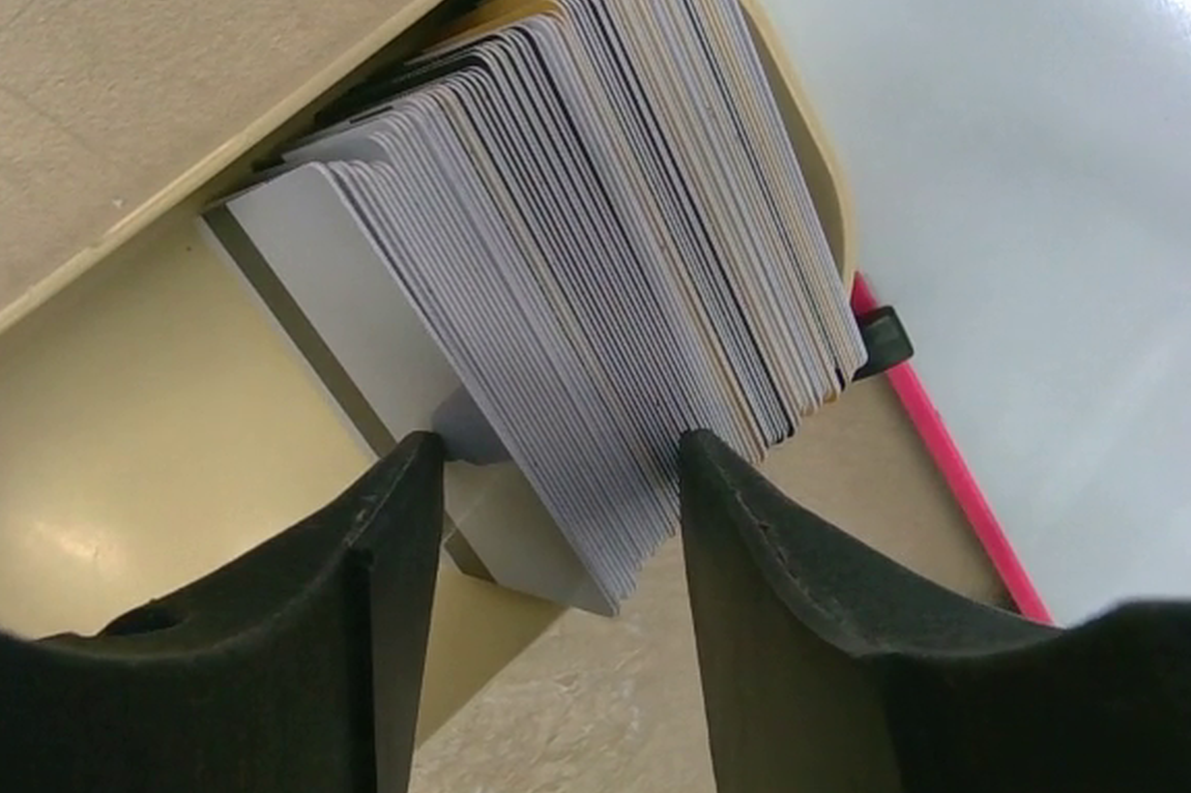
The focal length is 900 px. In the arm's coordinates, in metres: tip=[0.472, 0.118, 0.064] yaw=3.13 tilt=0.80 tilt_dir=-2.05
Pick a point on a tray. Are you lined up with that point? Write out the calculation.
Tray: at (48, 485)
Going straight down, the gripper lands at: (560, 446)
Gap right in the picture ≈ -0.080 m
Gap up in the picture ≈ -0.010 m
Picture right, in the arm's axes = (cos(yaw), sin(yaw)) = (cos(3.13), sin(3.13)) = (-1.000, 0.012)
Picture up, in the arm's axes = (-sin(yaw), cos(yaw)) = (-0.012, -1.000)
Move = gap right * picture right + gap up * picture up = -0.080 * (-1.000, 0.012) + (-0.010) * (-0.012, -1.000) = (0.080, 0.009) m
New position = tip + move = (0.472, 0.118) + (0.080, 0.009) = (0.552, 0.127) m
Distance to move = sqrt(0.080^2 + 0.009^2) = 0.081 m
Lined up (within 0.02 m)? 0.081 >= 0.02, so no
